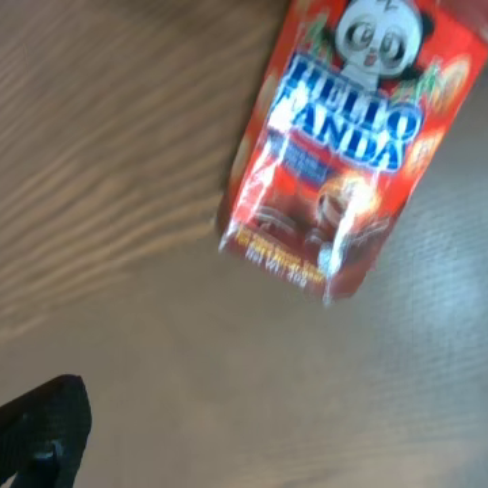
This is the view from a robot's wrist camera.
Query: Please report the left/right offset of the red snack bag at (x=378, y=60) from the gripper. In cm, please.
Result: Right 3 cm
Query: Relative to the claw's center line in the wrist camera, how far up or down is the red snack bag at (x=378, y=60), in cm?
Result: Up 6 cm
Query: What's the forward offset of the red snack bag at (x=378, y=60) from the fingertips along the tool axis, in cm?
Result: Around 9 cm
